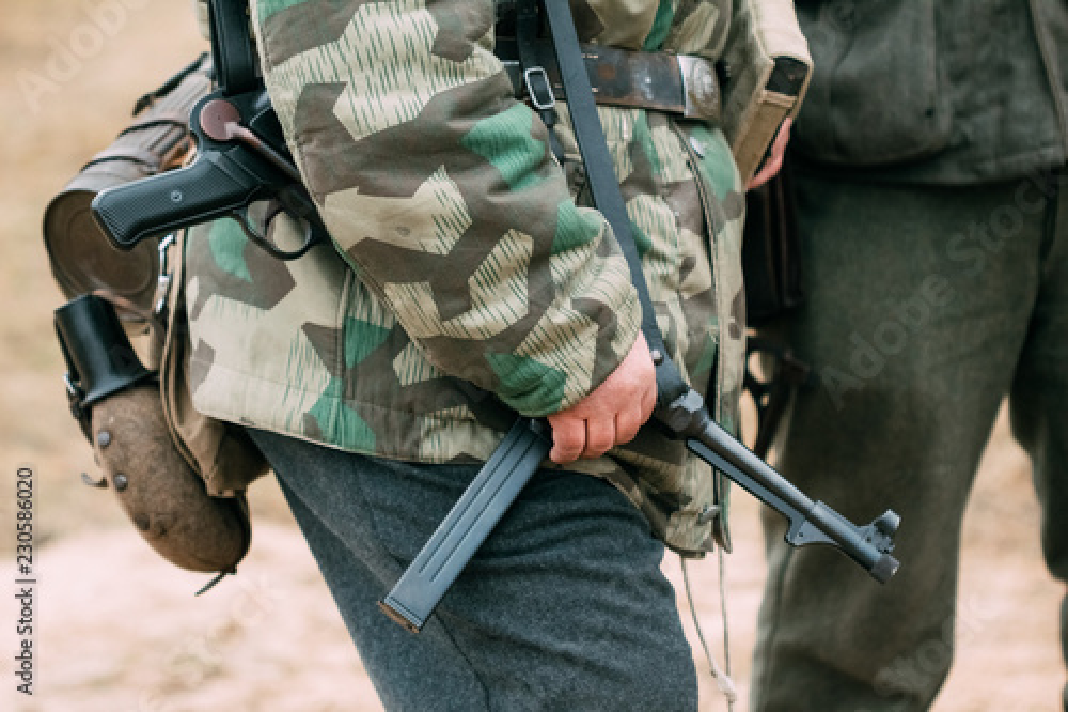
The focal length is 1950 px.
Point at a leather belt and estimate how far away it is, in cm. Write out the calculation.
Location: (631, 78)
Edge pixels: (496, 54), (720, 93)
Span in pixels = sqrt((720 - 496)^2 + (93 - 54)^2) = 227 px
True span ≈ 18.7 cm
Distance from the camera = focal length * true span / span in pixels = 1950 * 18.7 / 227 = 160.6 cm
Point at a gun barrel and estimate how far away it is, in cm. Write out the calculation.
Location: (799, 505)
Edge pixels: (688, 439), (896, 567)
Span in pixels = sqrt((896 - 688)^2 + (567 - 439)^2) = 244 px
True span ≈ 20.4 cm
Distance from the camera = focal length * true span / span in pixels = 1950 * 20.4 / 244 = 163.0 cm
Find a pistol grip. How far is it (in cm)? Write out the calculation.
Location: (171, 199)
Edge pixels: (97, 223), (250, 176)
Span in pixels = sqrt((250 - 97)^2 + (223 - 176)^2) = 160 px
True span ≈ 12.6 cm
Distance from the camera = focal length * true span / span in pixels = 1950 * 12.6 / 160 = 153.6 cm
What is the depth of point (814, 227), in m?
2.145
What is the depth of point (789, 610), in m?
2.246
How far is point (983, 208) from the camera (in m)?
2.061
